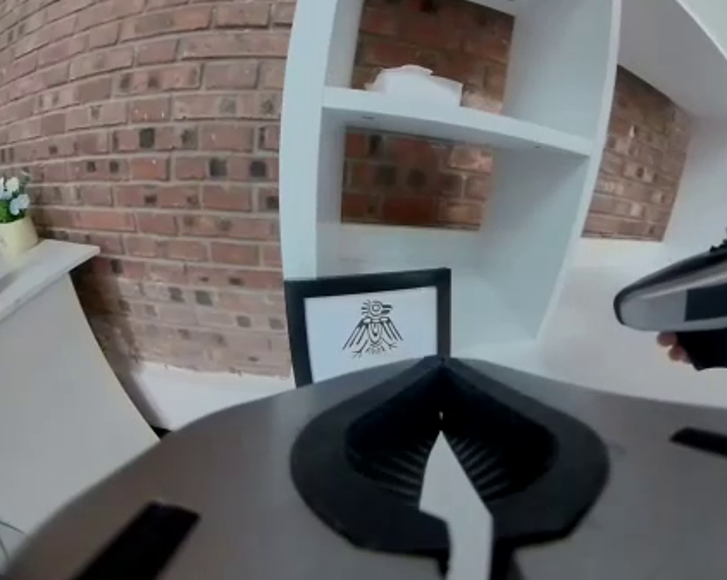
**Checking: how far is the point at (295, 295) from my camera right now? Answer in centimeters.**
approx. 22.4 cm

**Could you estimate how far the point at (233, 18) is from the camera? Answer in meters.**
approx. 0.319 m

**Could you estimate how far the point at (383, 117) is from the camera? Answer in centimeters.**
approx. 19.6 cm

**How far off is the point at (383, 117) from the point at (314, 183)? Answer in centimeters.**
approx. 8.6 cm

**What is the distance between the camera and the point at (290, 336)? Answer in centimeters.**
approx. 23.3 cm

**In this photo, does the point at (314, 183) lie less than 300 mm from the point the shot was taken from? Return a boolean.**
true

